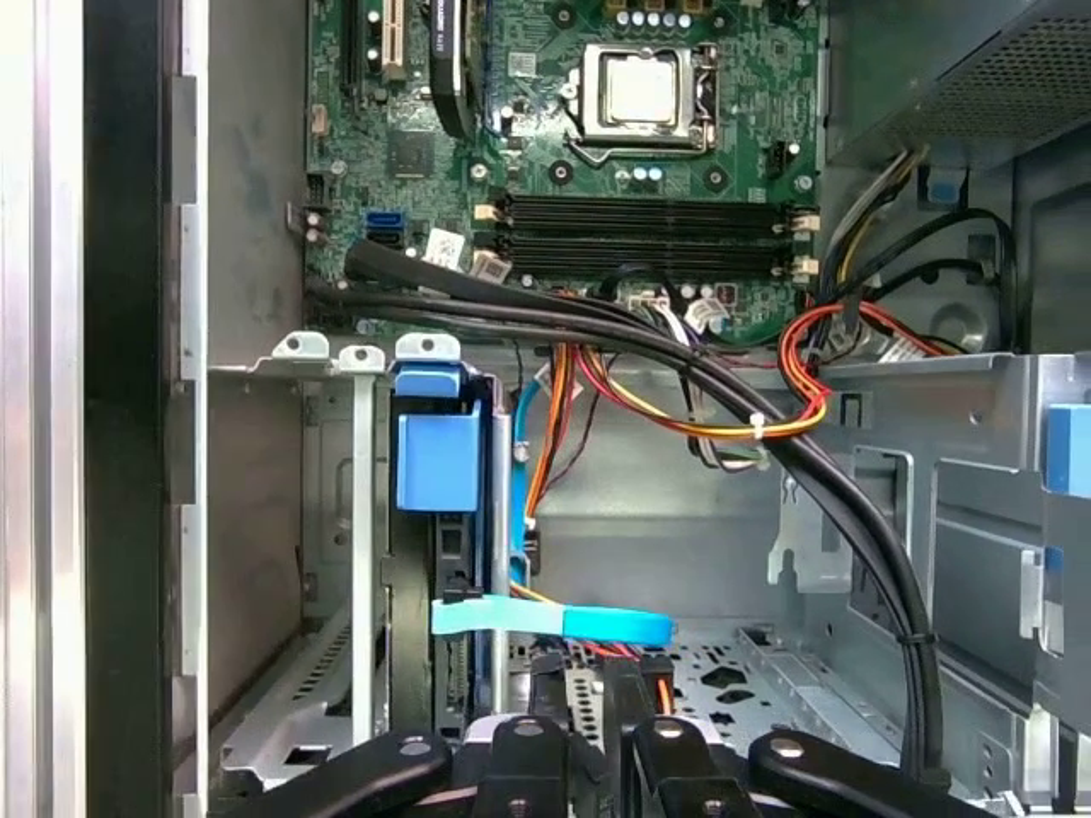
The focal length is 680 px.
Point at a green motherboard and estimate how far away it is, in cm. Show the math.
Location: (384, 161)
Opposite edges: (307, 139), (817, 139)
Apparent span = 817 - 307 = 510 px
Real span ≈ 24.7 cm
Distance = focal length × real span / apparent span = 680 × 24.7 / 510 = 32.9 cm
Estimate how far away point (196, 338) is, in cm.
17.0
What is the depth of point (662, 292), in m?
0.313
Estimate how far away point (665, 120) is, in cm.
32.0
